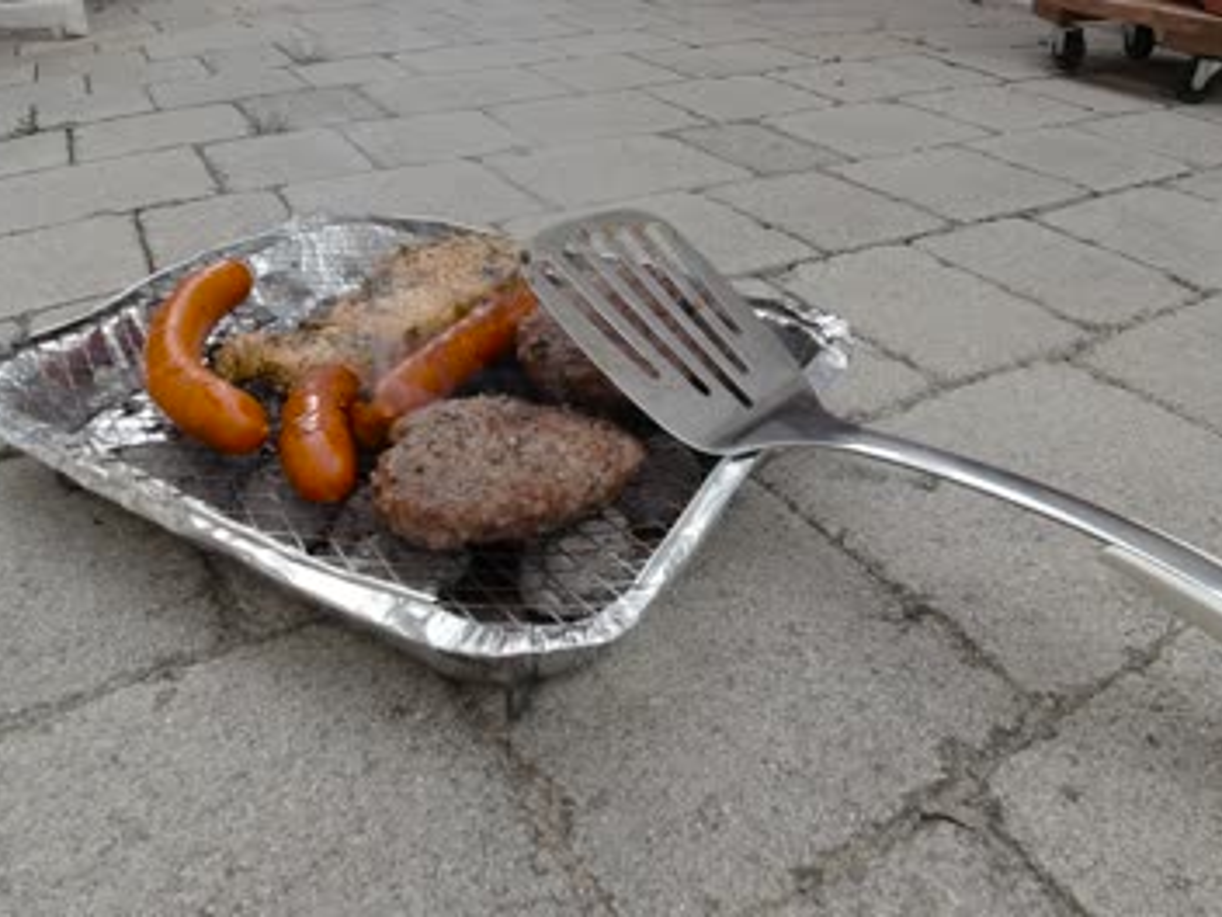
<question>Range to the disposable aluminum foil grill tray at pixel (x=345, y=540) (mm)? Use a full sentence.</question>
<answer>The depth of the disposable aluminum foil grill tray at pixel (x=345, y=540) is 458 mm.</answer>
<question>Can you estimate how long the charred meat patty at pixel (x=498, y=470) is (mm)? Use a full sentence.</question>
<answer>Physically, the charred meat patty at pixel (x=498, y=470) is about 93 mm in length.</answer>
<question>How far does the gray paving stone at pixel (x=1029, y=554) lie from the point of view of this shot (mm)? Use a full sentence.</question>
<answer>The gray paving stone at pixel (x=1029, y=554) has a depth from the camera of 521 mm.</answer>
